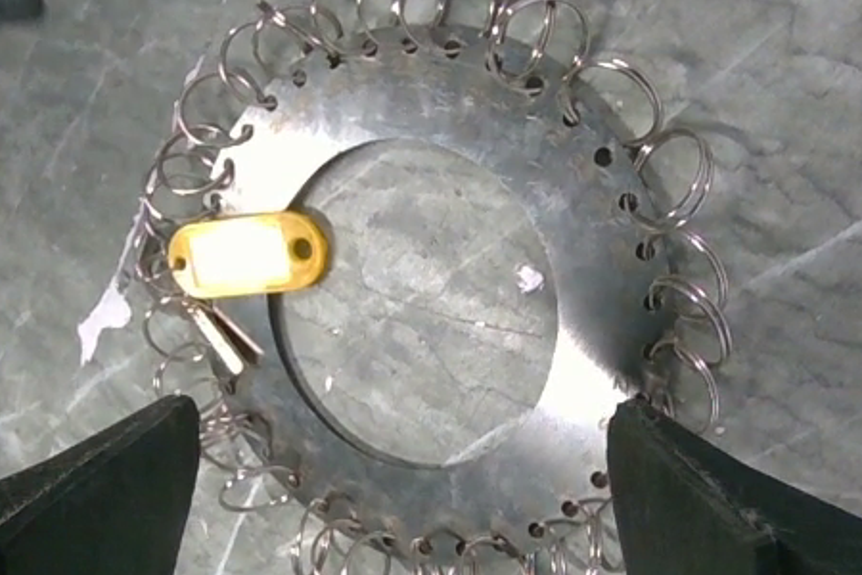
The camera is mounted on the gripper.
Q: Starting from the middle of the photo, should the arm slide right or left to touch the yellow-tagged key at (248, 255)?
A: left
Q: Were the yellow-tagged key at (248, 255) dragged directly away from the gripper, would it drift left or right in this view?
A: left
